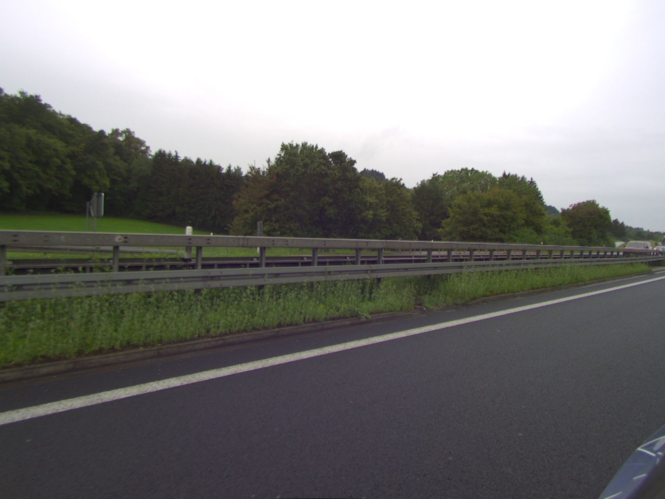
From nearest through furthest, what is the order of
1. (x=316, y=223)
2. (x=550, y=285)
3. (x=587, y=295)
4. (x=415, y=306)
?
(x=415, y=306)
(x=587, y=295)
(x=550, y=285)
(x=316, y=223)

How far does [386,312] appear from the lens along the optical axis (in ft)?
28.9

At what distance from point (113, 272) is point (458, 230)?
55266 mm

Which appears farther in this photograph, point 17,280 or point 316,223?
point 316,223

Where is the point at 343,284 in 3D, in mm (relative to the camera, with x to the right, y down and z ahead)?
(232, 719, 8843)

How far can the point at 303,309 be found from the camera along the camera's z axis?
763cm

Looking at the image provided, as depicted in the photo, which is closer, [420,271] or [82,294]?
[82,294]

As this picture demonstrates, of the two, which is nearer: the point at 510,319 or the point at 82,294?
the point at 82,294

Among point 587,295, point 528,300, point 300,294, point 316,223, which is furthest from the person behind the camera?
point 316,223

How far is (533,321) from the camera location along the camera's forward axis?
8.41 metres

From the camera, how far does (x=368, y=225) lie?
132 ft

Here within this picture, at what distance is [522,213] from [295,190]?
38.3 meters

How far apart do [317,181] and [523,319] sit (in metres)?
30.0

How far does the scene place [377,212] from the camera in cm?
4031

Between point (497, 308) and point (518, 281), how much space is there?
4406 mm

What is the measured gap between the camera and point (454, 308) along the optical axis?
10262 mm

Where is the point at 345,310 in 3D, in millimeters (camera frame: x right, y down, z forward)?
(244, 1134, 8092)

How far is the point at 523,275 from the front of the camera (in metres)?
14.7

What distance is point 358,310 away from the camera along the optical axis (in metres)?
8.36

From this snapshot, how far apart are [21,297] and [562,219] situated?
267ft

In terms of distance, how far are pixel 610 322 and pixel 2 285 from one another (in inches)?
400

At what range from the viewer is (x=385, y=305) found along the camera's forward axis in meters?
9.02

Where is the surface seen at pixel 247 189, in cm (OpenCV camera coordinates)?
(-773, -525, 3699)
